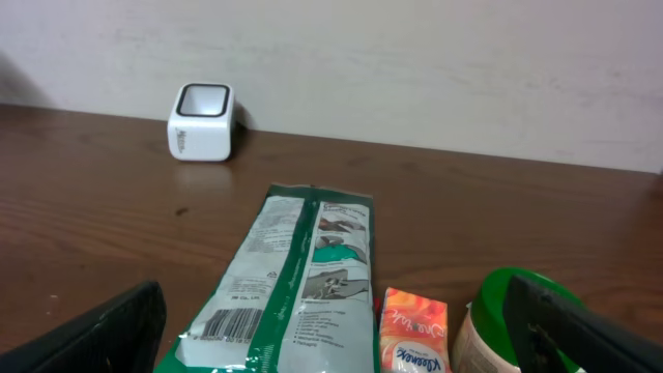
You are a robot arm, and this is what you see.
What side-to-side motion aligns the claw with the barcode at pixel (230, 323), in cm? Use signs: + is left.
+6.9
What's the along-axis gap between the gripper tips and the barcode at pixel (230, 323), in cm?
10.1
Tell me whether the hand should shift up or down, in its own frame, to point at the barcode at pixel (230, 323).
down
